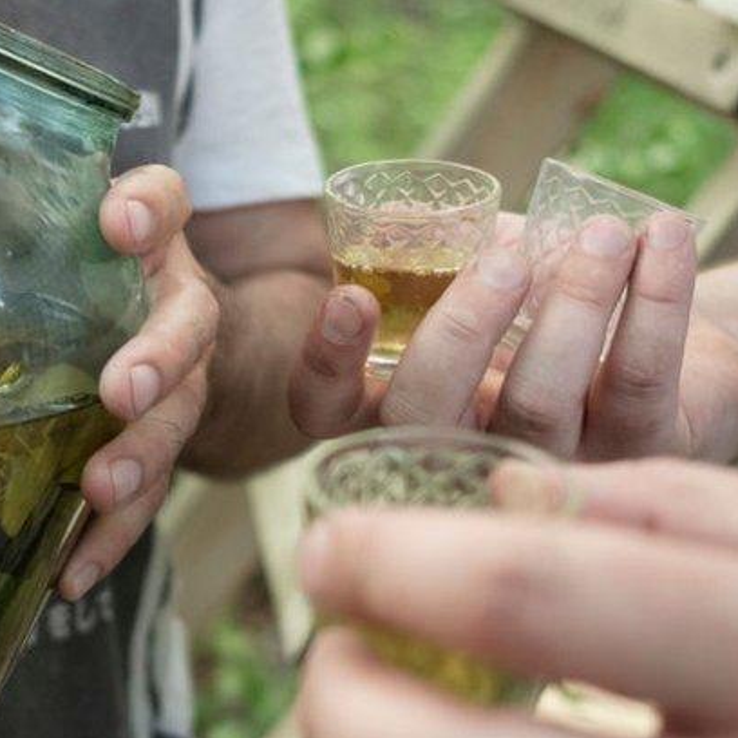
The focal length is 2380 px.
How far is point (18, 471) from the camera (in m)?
0.632
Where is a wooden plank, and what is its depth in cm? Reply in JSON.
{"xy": [630, 20], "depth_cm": 119.7}
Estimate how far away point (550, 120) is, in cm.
128.7
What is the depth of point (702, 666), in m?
0.459
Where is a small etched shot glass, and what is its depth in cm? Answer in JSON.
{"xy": [440, 485], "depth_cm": 54.0}
